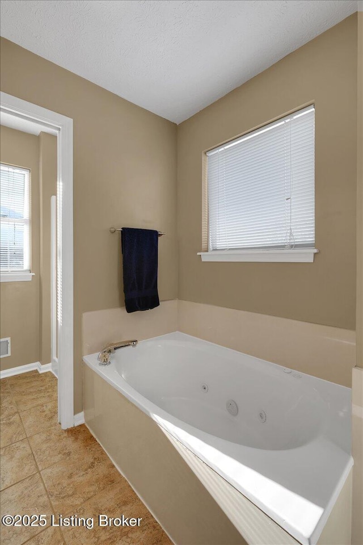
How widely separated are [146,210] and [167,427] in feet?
5.67

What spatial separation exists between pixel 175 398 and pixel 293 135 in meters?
2.09

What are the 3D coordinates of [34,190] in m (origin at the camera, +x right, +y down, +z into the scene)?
(-1.65, -0.92, 2.87)

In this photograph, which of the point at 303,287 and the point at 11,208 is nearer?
the point at 303,287

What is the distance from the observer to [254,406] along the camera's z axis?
167cm

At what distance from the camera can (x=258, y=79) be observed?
183 centimetres

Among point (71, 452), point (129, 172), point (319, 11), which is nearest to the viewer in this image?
point (319, 11)

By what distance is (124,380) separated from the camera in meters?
1.55

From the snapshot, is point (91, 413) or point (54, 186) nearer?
point (91, 413)

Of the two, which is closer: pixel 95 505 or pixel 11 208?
pixel 95 505

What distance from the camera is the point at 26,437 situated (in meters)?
1.77

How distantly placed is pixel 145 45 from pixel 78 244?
1.36 metres

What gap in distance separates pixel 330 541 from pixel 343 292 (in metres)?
1.07

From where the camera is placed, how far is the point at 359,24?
0.90m

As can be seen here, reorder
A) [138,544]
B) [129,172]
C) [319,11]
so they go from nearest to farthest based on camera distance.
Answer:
[138,544]
[319,11]
[129,172]

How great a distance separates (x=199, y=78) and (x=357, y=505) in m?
2.53

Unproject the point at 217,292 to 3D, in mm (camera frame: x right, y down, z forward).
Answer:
(306, 171, 2180)

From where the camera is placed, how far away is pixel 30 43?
5.26 feet

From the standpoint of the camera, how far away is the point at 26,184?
9.45ft

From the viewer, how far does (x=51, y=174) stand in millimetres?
2848

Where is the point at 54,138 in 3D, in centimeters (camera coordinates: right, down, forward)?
(-140, -148, 284)

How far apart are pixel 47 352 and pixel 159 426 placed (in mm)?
2200

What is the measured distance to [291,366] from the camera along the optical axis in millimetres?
1671
